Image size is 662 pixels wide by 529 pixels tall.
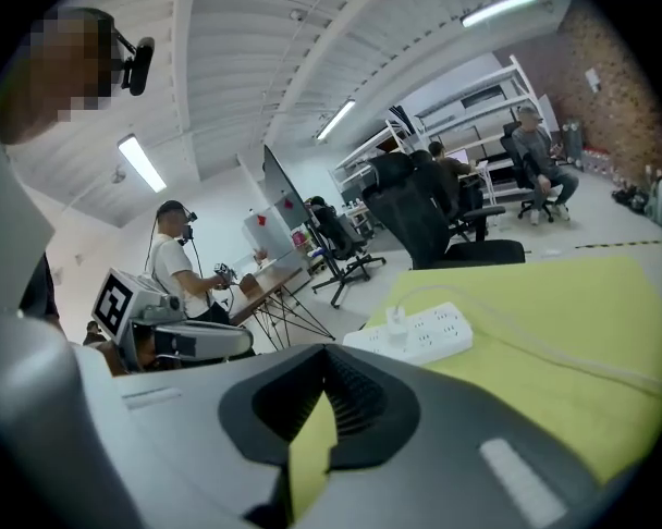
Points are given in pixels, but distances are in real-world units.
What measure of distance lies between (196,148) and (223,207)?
3.633 ft

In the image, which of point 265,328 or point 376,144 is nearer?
point 265,328

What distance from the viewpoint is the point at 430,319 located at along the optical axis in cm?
25.1

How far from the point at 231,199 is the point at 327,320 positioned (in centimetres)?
272.7

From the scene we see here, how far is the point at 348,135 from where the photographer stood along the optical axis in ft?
11.612

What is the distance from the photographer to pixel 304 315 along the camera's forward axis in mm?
1992

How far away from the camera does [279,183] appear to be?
137.2cm

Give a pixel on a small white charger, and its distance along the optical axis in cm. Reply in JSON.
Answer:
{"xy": [396, 318], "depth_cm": 22.8}

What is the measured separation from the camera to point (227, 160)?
256.9cm

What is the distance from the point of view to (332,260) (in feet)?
6.517

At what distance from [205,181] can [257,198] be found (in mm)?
1064

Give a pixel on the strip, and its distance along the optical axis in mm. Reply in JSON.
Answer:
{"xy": [416, 333], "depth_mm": 242}

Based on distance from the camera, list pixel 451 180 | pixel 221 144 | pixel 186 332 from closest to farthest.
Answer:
pixel 186 332 → pixel 451 180 → pixel 221 144

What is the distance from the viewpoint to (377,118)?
3.112 meters

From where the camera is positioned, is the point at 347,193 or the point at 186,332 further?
the point at 347,193

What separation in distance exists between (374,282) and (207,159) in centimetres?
337.6

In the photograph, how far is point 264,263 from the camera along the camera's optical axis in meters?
2.095

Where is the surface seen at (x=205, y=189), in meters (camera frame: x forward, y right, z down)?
(2.397, -2.284, -1.366)

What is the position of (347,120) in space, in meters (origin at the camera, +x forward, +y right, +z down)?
(3.125, 0.413, -3.393)
